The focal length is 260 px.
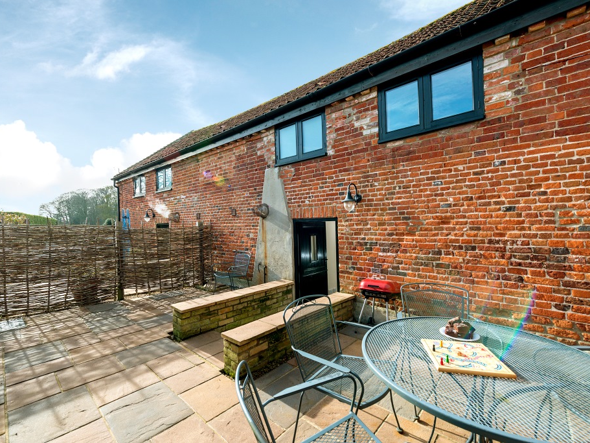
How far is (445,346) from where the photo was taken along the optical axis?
184cm

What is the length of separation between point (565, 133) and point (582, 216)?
3.10 feet

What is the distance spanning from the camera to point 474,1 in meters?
4.30

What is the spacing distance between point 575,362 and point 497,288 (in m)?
1.78

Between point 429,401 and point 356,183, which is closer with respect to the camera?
point 429,401

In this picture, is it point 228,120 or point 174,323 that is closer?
point 174,323

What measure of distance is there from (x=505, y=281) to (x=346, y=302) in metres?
2.26

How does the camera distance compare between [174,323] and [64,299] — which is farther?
[64,299]

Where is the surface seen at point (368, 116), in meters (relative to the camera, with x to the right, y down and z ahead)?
(1.28, -1.81, 4.48)

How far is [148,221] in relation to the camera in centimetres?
1074

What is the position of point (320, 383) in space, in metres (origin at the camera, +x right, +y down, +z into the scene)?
(0.16, 0.96, 1.55)

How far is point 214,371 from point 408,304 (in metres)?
2.68

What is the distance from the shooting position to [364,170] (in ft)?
14.8

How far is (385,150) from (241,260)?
451 cm

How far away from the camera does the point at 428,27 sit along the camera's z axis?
4.54 metres

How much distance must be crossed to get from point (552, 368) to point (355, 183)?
3459 mm

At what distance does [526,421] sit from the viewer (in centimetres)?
119

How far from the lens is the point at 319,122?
208 inches

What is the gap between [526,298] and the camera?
10.1 feet

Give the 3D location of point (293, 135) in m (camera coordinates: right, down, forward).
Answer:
(-0.01, -1.90, 5.83)

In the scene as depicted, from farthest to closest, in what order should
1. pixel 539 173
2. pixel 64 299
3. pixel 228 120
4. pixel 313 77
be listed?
pixel 228 120
pixel 313 77
pixel 64 299
pixel 539 173

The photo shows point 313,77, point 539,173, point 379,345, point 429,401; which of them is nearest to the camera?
point 429,401

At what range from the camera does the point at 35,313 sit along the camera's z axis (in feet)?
17.6
